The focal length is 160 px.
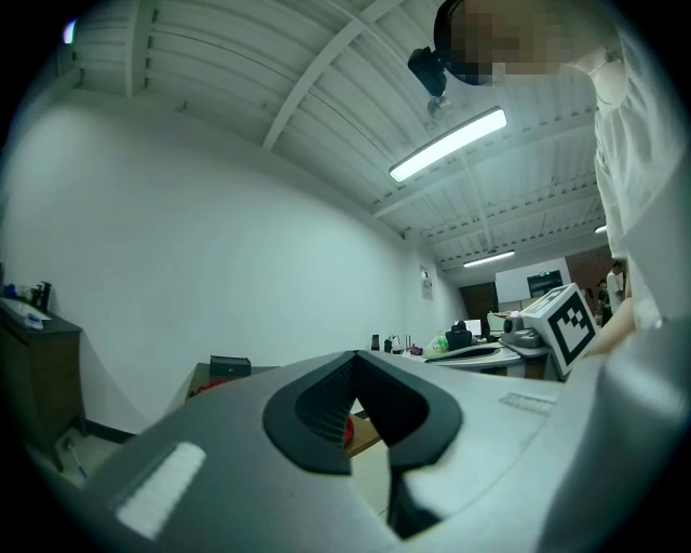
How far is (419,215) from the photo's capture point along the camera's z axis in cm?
267.6

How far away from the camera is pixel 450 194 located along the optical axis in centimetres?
212.9

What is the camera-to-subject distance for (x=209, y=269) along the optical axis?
3.147 ft

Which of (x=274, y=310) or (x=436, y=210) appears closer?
(x=274, y=310)

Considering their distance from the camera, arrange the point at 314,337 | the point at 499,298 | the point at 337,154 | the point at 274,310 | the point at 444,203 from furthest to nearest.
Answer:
the point at 499,298 → the point at 444,203 → the point at 337,154 → the point at 314,337 → the point at 274,310

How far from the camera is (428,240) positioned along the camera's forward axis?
3338mm

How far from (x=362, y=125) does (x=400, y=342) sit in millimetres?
2716

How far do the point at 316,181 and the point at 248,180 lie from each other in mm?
836

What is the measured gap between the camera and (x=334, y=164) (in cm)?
177.7

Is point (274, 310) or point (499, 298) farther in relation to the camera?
point (499, 298)

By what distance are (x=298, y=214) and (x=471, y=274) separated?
491.9 centimetres

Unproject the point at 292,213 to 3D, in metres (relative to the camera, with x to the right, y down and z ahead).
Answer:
(-0.561, -0.613, 1.510)

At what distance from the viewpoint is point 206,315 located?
889 mm

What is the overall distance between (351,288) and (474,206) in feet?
8.35

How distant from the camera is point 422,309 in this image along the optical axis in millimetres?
2564

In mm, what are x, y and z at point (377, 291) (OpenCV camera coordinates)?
(383, 215, 2154)

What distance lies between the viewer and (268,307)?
119.4 centimetres
